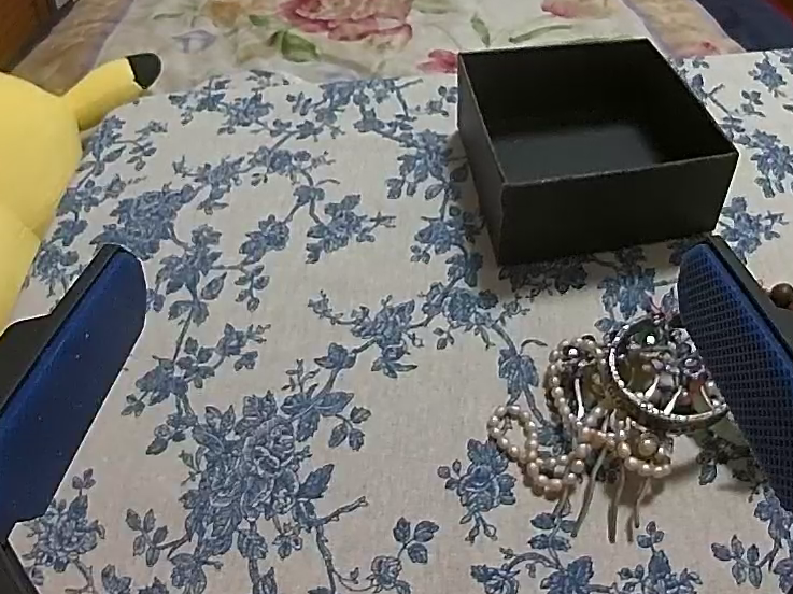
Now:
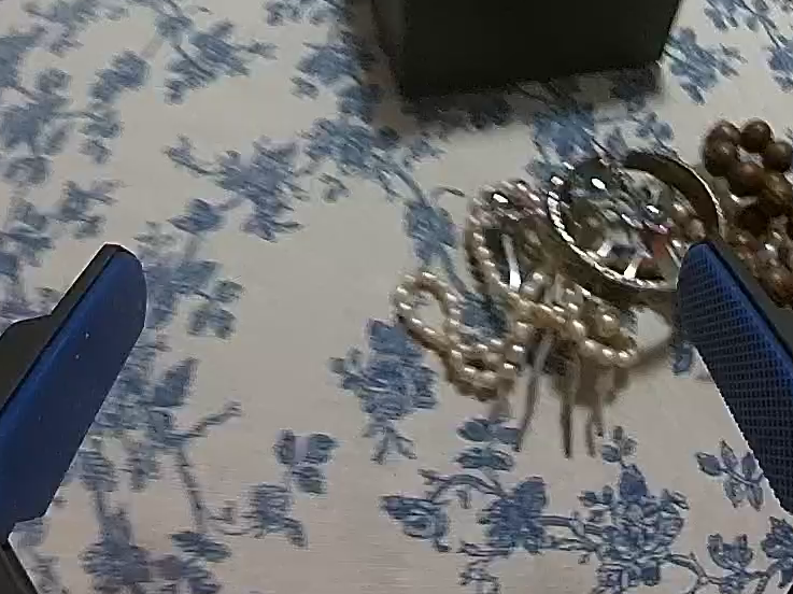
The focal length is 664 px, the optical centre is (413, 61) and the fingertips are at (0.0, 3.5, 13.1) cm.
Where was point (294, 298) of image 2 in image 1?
[411, 421]
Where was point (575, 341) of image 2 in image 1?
[622, 458]
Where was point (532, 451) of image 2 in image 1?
[584, 537]
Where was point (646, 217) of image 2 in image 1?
[684, 367]
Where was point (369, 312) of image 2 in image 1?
[469, 433]
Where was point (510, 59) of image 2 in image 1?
[588, 235]
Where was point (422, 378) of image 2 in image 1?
[506, 482]
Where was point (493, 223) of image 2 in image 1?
[566, 369]
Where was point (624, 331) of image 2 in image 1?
[661, 451]
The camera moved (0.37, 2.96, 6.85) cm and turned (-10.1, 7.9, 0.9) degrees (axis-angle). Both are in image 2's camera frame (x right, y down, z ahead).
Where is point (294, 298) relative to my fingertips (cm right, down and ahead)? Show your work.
Same point in image 1: (411, 421)
Lens distortion: too large to triangulate
Depth by eye ≈ 20.2 cm
Right of the camera ≈ -3.8 cm
Down from the camera ≈ 7.6 cm
From the fingertips = (right, down, depth) - fingertips = (-3.8, 7.6, 20.2) - (0.0, 3.5, 13.1) = (-3.8, 4.1, 7.1) cm
Is that point where the fingertips would close? no
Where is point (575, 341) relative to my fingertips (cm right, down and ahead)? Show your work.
Same point in image 1: (622, 458)
Lens distortion: too large to triangulate
Depth by eye ≈ 17.6 cm
Right of the camera ≈ 4.7 cm
Down from the camera ≈ 8.1 cm
From the fingertips = (right, down, depth) - fingertips = (4.7, 8.1, 17.6) - (0.0, 3.5, 13.1) = (4.7, 4.6, 4.5) cm
Is that point where the fingertips would close? no
